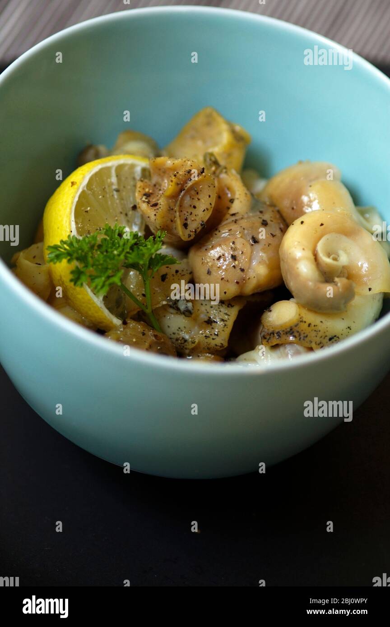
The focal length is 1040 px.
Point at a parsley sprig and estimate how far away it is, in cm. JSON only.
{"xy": [113, 260], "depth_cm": 31.2}
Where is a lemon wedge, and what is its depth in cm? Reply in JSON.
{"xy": [90, 215], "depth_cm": 33.9}
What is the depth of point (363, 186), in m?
0.378
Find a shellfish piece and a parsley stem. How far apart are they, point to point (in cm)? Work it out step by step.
Shellfish piece: pixel (317, 322), depth ≈ 32.4 cm
Parsley stem: pixel (150, 303), depth ≈ 32.3 cm
Gap across the image ≈ 5.2 cm
Depth gap = 32.4 − 32.3 = 0.1 cm
Distance = √(gap across the image² + depth gap²) = √(5.2² + 0.1²) = 5.2 cm
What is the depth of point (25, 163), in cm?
36.0
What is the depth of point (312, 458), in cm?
34.0
